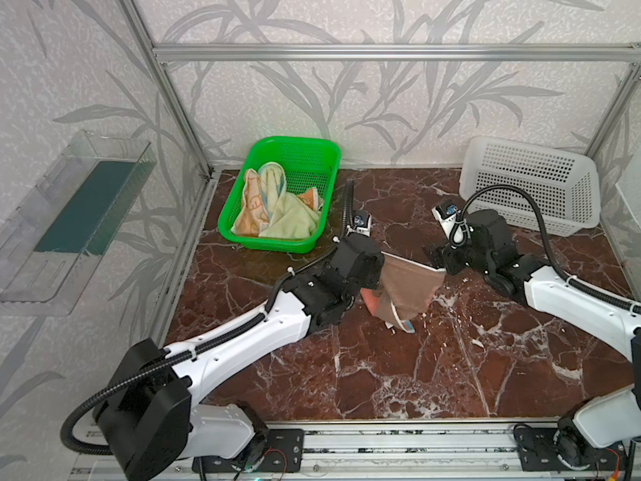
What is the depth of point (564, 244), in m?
1.068
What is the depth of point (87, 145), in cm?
78.0
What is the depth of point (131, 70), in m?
0.918
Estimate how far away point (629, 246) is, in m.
1.079
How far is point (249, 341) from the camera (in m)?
0.490
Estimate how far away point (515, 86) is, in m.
1.071
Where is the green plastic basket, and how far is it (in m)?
(313, 162), 1.154 m
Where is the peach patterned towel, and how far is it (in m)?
(253, 217), 1.033 m
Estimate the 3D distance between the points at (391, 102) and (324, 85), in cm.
19.2
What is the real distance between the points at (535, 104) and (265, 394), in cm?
100.4
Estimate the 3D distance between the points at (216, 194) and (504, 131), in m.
0.886
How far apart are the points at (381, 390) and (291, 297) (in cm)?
39.0
